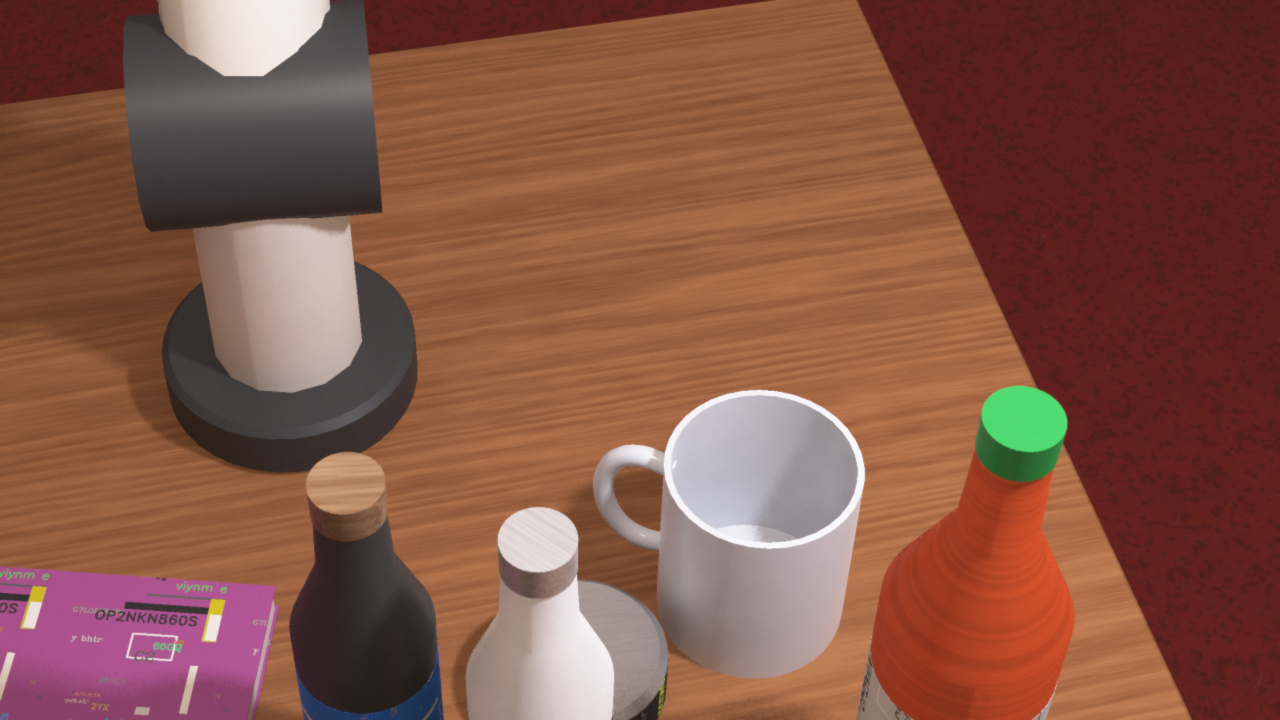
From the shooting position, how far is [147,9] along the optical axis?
7.802ft

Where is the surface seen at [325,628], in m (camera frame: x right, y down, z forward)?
(-0.125, 0.107, 0.869)

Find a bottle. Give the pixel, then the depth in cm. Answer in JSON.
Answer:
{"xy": [361, 607], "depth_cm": 86.0}

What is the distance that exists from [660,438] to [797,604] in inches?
6.55

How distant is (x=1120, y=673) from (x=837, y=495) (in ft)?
0.536

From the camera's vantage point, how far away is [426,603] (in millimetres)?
894

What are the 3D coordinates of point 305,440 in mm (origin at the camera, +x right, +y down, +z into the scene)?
(-169, 41, 1100)

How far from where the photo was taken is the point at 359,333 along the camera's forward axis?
44.39 inches

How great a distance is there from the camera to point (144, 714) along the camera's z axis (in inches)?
39.58

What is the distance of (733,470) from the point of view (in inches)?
42.01

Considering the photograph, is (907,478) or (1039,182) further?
(1039,182)

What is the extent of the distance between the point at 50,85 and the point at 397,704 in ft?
5.087

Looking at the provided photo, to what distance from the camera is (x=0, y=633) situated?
1032mm

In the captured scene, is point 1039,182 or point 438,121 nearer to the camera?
point 438,121

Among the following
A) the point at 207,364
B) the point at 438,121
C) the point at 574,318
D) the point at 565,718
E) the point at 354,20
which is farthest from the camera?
the point at 438,121

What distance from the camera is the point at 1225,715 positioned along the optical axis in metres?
1.824

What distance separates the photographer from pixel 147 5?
238.2cm

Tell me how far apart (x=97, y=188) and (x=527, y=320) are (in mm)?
268
